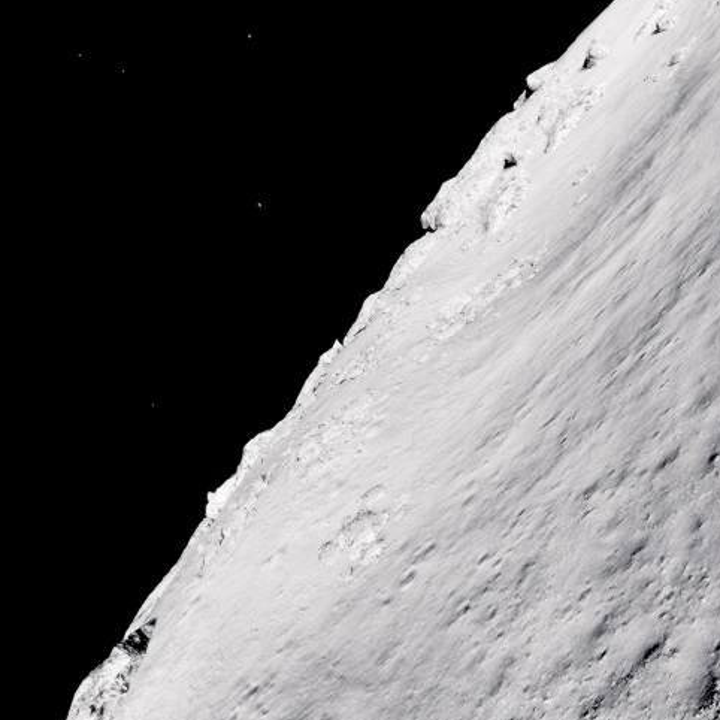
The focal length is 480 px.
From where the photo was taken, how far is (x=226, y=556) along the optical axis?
31119mm

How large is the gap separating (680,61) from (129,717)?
6712 cm

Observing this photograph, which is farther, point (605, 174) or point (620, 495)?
point (605, 174)

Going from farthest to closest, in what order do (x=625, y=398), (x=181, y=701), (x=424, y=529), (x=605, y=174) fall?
1. (x=605, y=174)
2. (x=181, y=701)
3. (x=424, y=529)
4. (x=625, y=398)

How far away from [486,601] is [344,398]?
88.1 ft

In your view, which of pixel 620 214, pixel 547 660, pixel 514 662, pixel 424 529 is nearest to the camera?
pixel 547 660

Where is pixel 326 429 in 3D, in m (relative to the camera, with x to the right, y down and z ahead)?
(-2.32, 4.88, 33.23)

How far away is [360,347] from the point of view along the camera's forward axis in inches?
1894

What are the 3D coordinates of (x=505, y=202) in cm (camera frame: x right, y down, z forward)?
(1602, -1724, 5313)

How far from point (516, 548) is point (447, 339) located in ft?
71.4

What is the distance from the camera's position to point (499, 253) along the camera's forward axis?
44582 millimetres

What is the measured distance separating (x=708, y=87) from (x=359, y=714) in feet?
130

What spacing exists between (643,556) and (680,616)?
1.51m

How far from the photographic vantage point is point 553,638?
352 inches

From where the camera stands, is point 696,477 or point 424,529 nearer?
point 696,477

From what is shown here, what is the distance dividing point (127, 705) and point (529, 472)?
2745 cm

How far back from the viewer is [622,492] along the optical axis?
34.1ft

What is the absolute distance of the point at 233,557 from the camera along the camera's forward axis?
30.3 meters

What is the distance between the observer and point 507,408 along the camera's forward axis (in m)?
19.8

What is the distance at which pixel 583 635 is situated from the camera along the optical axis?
844 cm

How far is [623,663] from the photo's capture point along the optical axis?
7.40 m

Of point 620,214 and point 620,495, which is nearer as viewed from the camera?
point 620,495

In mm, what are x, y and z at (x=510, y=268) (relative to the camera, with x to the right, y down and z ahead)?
(11366, -6907, 36453)
